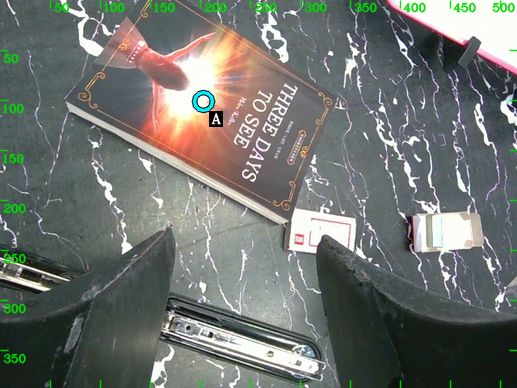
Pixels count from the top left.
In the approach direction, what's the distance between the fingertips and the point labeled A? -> 18.3 cm
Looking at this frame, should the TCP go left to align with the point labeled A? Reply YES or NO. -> YES
